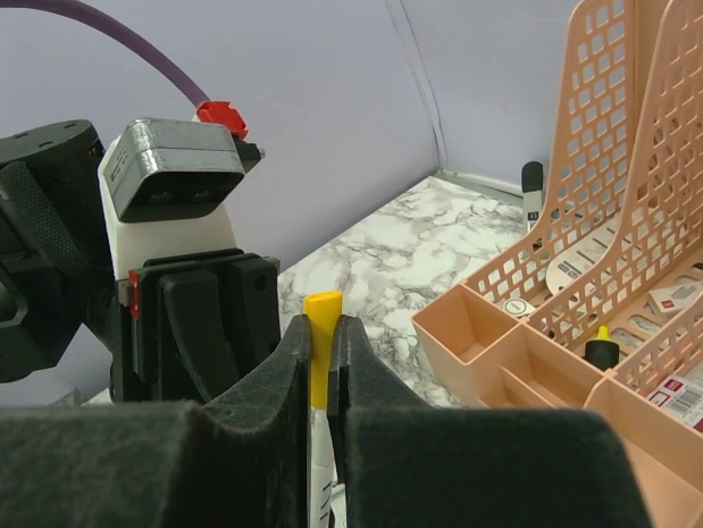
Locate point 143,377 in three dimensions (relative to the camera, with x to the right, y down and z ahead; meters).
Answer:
(-0.088, 0.048, 0.187)

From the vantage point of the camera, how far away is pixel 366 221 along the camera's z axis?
0.780 metres

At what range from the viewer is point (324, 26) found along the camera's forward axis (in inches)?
26.39

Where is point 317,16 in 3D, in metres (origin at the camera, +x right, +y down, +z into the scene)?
(-0.051, -0.367, 0.661)

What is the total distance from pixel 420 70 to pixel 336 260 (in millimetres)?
348

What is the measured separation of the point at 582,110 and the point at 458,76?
30.0cm

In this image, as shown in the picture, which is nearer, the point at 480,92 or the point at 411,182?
the point at 480,92

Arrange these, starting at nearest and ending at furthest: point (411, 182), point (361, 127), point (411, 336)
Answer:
point (411, 336), point (361, 127), point (411, 182)

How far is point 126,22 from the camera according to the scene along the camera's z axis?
55.9 centimetres

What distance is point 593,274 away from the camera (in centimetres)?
39.3

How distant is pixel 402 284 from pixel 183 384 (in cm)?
44.4

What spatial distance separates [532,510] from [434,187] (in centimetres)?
78.2

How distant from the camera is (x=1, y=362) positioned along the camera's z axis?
0.245 meters

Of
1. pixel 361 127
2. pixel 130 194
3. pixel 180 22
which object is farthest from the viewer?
pixel 361 127

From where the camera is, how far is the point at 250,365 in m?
0.198

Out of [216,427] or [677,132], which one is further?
[677,132]

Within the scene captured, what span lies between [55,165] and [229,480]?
0.711 feet

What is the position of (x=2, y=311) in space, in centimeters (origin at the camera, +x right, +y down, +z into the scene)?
(-18.8, 2.6, 23.6)

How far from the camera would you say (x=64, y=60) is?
0.545 m

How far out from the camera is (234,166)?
0.176 m

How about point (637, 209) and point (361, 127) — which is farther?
point (361, 127)

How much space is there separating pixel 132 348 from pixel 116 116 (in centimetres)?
51.3

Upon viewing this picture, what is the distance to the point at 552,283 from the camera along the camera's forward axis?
0.475 metres
